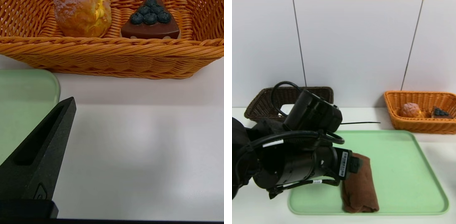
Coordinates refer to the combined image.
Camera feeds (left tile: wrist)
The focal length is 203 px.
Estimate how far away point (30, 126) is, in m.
0.24
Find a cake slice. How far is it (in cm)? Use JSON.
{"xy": [150, 26], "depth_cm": 23.3}
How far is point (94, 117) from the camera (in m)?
0.25
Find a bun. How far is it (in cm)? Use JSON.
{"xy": [83, 15], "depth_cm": 24.6}
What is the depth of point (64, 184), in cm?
21.3
